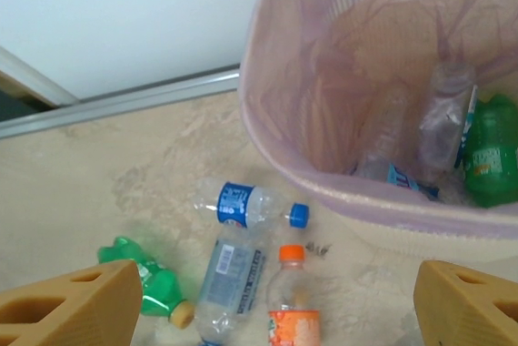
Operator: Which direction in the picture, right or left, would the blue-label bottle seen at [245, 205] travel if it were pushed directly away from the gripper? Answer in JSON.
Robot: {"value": "left"}
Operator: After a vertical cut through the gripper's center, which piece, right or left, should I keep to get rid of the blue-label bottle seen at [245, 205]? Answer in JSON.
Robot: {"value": "right"}
